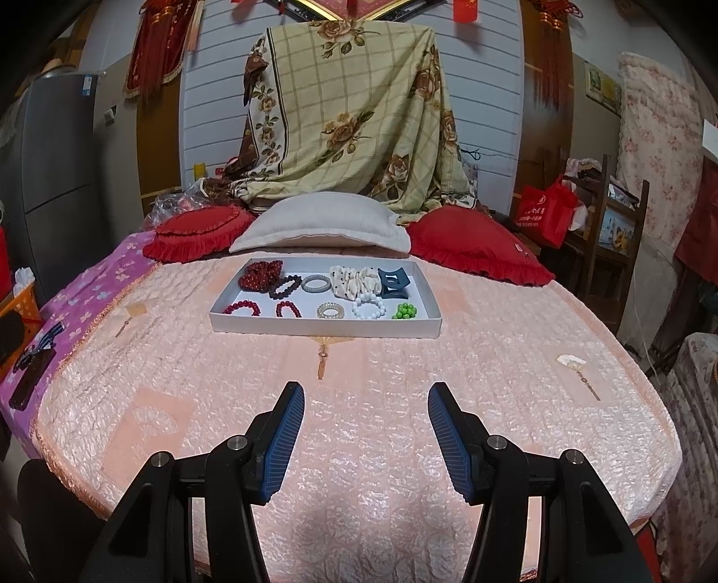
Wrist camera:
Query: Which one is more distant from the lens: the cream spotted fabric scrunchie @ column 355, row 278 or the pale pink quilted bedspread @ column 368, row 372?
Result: I think the cream spotted fabric scrunchie.
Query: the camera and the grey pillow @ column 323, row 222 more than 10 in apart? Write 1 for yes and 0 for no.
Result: 1
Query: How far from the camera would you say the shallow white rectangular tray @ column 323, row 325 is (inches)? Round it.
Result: Roughly 15 in from the viewpoint.
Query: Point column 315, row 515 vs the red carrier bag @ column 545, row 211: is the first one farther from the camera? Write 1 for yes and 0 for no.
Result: 0
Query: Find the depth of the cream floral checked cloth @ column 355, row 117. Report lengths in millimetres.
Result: I'd estimate 897 mm.
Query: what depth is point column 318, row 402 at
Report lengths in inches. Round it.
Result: 11 in.
